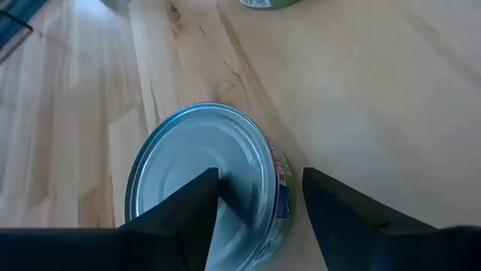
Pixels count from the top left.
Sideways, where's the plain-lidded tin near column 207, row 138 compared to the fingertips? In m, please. Left 0.026 meters.
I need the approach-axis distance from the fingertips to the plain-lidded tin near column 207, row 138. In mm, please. 8 millimeters.
